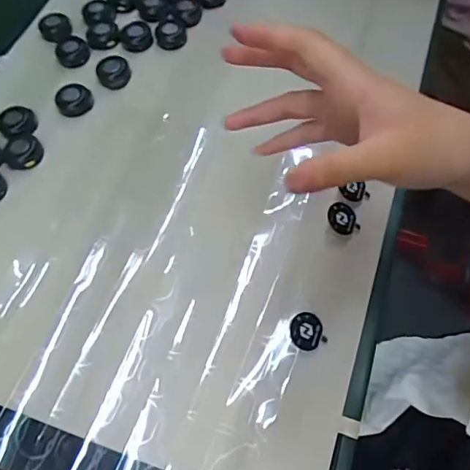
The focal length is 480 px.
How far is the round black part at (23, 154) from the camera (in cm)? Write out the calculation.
Endpoints: (3, 152), (44, 152)
Physical size ~ 3.3 cm
Apparent size = 44 - 3 = 41 px
Distance = focal length * physical size / apparent size = 480 * 3.3 / 41 = 38.6 cm
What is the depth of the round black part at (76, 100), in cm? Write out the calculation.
Endpoints: (54, 99), (93, 99)
Physical size ~ 3.4 cm
Apparent size = 93 - 54 = 39 px
Distance = focal length * physical size / apparent size = 480 * 3.4 / 39 = 41.8 cm
